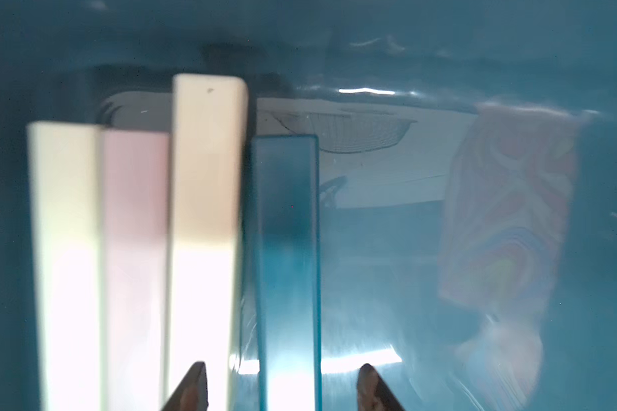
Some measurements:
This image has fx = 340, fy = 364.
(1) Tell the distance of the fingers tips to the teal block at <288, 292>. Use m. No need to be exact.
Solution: 0.05 m
